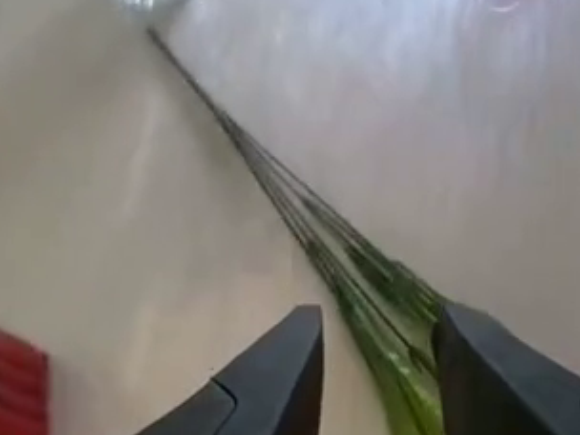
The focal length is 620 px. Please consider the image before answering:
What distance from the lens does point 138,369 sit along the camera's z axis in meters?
0.282

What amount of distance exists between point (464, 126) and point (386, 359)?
14.2cm

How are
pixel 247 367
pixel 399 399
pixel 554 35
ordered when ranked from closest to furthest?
pixel 247 367
pixel 399 399
pixel 554 35

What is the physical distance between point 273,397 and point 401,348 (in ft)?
0.715

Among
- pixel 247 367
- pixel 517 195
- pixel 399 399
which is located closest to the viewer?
pixel 247 367

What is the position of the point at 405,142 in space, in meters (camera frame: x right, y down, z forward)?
(0.064, -0.041, 0.339)

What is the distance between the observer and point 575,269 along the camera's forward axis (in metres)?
0.295

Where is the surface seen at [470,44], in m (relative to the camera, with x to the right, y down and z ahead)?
(0.110, -0.105, 0.373)

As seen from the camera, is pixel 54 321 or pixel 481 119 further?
pixel 481 119

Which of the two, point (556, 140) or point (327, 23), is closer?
point (556, 140)

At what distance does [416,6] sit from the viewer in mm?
392

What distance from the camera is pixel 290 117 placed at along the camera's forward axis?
0.352 meters

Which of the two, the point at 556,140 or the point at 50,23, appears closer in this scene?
the point at 556,140

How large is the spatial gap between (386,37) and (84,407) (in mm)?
268

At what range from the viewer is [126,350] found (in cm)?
28.7

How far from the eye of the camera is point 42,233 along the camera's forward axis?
1.055ft

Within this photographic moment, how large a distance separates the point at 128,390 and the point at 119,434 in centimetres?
1.9

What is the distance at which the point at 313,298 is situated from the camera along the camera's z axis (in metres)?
0.295

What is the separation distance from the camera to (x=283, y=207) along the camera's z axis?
32.2cm

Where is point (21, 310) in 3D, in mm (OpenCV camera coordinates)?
(-129, 45, 300)

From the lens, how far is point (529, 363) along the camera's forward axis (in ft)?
0.256

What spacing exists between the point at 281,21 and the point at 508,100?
14.8 cm

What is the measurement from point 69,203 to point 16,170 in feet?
0.133
